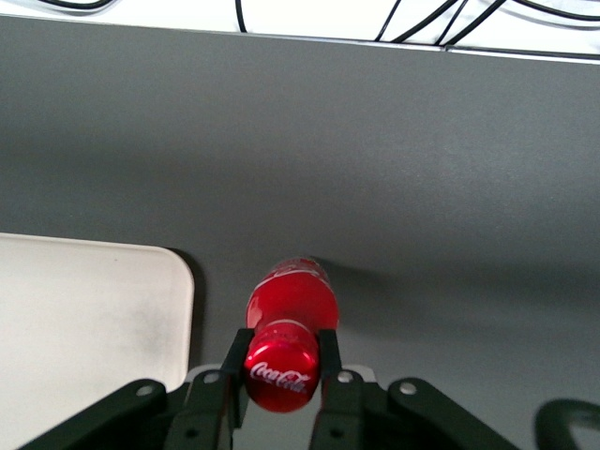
**Question:** Please tell me the depth of point 319,198 as seen from the camera. Answer in mm.
**Answer:** Somewhere near 303 millimeters.

**Question:** How much distance separates the camera from point 371,333? Answer in mm.
**Answer:** Roughly 304 millimeters from the viewpoint.

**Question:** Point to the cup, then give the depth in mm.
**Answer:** I can't spot any cup.

**Question:** Which one's further back, the coke bottle seen at 289,323 or point 19,259?
**Answer:** Point 19,259.

